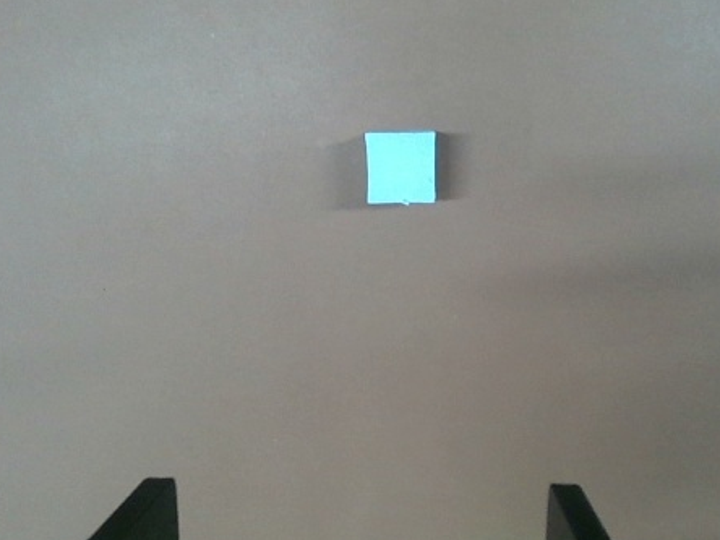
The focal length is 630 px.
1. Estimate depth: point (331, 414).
65.4cm.
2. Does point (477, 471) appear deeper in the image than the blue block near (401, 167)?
Yes.
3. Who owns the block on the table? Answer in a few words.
Can't tell from the photo.
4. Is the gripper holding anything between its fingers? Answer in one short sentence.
No, the gripper isn't holding anything.
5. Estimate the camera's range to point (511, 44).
56.0cm.
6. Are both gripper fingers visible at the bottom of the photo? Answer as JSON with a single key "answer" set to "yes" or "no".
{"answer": "yes"}
